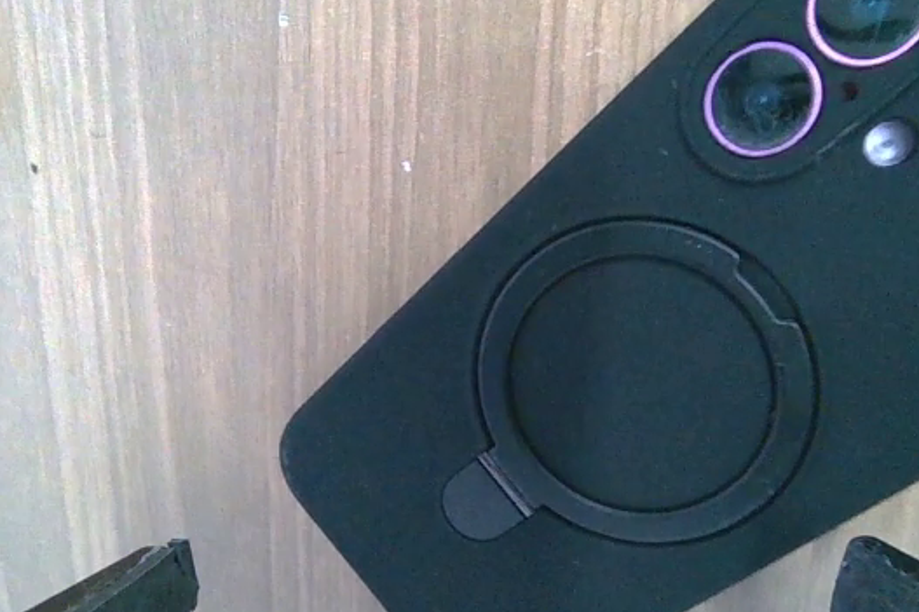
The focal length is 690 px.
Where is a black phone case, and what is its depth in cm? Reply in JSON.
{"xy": [696, 349], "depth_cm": 10.9}
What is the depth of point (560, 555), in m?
0.125
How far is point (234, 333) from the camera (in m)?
0.157
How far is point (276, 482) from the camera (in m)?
0.163
